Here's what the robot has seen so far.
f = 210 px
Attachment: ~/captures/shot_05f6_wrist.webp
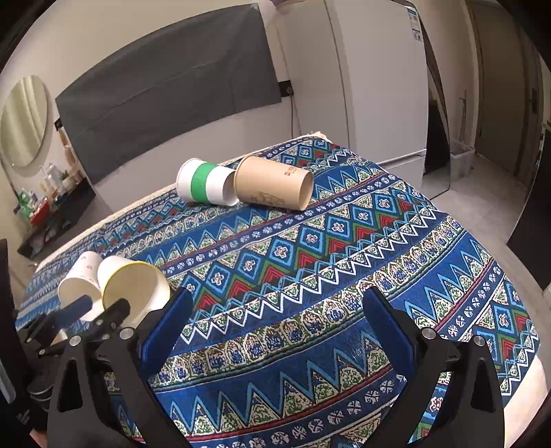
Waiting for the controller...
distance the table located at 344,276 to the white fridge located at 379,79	734 mm
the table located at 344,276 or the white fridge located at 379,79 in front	the table
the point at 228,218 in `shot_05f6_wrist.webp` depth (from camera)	291 mm
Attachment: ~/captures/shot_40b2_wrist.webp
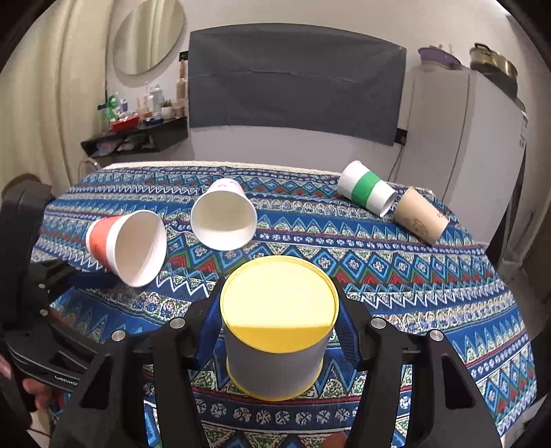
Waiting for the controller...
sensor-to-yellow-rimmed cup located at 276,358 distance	76 mm
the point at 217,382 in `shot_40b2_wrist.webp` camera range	125 mm
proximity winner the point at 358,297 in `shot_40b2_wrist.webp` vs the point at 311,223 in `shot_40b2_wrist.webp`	the point at 358,297 in `shot_40b2_wrist.webp`
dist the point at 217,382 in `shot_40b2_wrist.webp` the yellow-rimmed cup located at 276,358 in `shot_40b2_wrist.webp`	89 mm
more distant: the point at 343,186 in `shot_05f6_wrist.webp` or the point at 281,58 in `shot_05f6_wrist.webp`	the point at 281,58 in `shot_05f6_wrist.webp`
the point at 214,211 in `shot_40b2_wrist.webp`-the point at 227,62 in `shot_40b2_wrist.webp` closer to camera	the point at 214,211 in `shot_40b2_wrist.webp`
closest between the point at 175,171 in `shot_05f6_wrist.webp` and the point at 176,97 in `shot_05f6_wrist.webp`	the point at 176,97 in `shot_05f6_wrist.webp`
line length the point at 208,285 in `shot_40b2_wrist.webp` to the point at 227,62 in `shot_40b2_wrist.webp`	1124 mm
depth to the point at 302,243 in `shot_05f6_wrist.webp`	229 mm
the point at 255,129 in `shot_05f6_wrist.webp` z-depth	1020 mm
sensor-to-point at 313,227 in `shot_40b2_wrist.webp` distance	298 mm
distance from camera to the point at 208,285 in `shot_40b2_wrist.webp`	202 mm
